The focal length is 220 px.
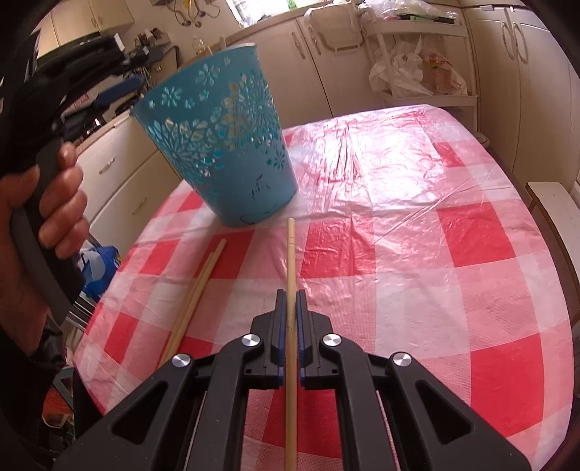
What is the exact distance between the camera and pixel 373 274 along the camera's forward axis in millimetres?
140

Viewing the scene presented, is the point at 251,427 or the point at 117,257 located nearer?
the point at 251,427

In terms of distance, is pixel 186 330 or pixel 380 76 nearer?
pixel 186 330

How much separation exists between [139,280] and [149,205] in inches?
48.24

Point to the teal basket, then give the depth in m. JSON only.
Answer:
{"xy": [221, 145], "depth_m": 0.157}

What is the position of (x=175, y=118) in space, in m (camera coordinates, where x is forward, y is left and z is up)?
(0.130, 0.086, 0.092)

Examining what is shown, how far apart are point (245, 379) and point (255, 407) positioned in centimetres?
6.7

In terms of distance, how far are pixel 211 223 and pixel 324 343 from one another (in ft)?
0.71

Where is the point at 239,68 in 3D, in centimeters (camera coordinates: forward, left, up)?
(12.7, 3.9, 13.2)

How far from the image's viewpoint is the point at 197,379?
6.1 cm

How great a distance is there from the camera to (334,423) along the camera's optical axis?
0.281 feet

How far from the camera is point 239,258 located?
0.643 ft

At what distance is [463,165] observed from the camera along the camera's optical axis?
0.17 m

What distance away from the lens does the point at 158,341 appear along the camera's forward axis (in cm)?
16.0

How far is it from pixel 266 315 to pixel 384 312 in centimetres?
7.0

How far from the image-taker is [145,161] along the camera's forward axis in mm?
1142

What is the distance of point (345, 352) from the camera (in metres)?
0.07

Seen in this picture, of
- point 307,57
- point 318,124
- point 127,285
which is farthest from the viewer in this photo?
point 307,57
